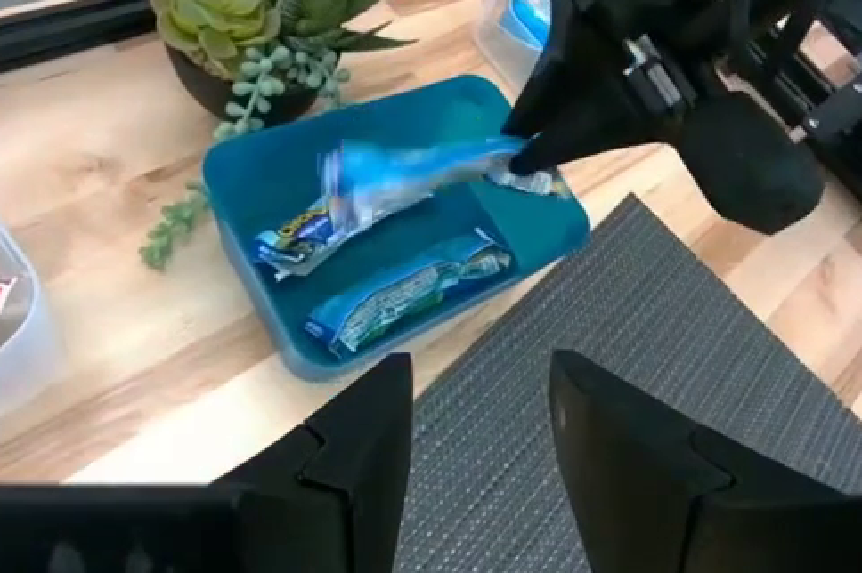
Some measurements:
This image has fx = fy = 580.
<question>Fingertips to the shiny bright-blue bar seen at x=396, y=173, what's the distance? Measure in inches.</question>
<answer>About 7.0 inches from the shiny bright-blue bar seen at x=396, y=173.</answer>
